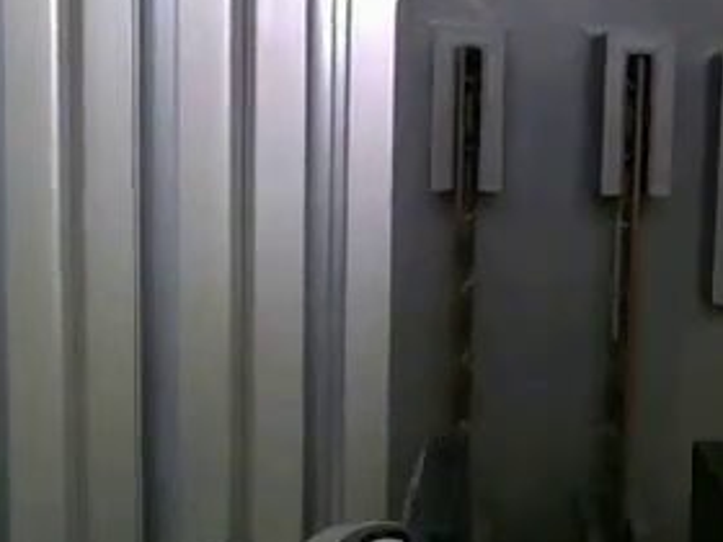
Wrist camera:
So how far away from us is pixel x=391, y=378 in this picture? 24.2 centimeters
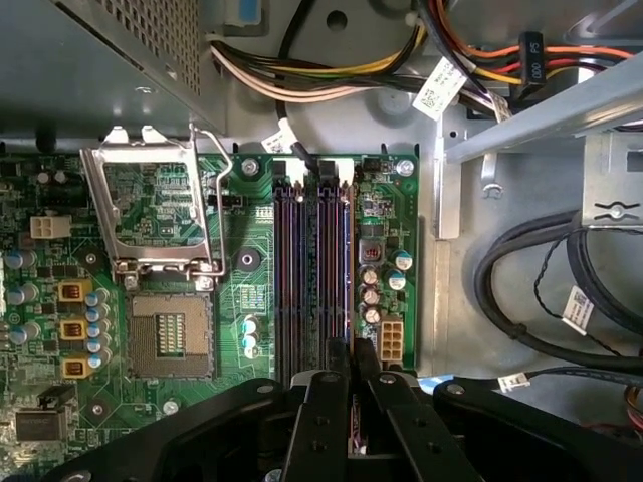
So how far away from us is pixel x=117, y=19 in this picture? 8.9 centimeters
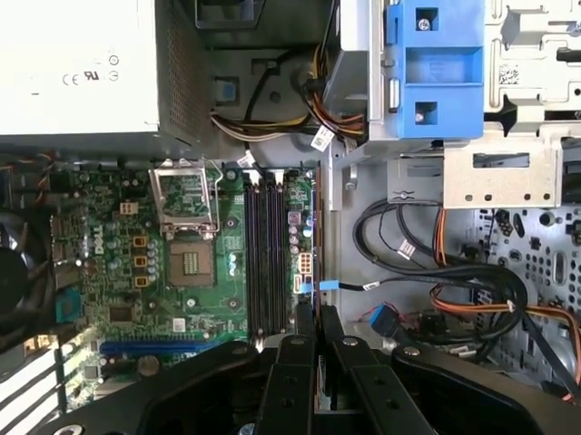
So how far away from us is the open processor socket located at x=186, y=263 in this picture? 32.7 centimeters
